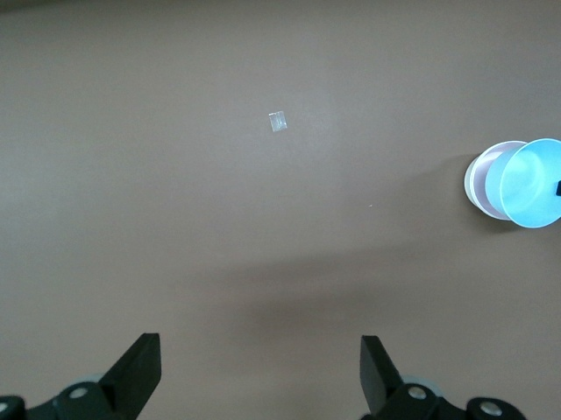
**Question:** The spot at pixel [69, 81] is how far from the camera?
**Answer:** Approx. 55.6 centimeters

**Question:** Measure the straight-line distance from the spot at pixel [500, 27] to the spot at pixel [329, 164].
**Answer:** Approx. 33.2 centimeters

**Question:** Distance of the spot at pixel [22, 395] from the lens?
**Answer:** Approx. 60.4 centimeters

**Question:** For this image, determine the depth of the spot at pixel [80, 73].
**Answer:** Approx. 55.4 centimeters

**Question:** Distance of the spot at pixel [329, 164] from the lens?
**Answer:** Approx. 54.8 centimeters

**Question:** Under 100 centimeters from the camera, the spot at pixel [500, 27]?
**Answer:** Yes

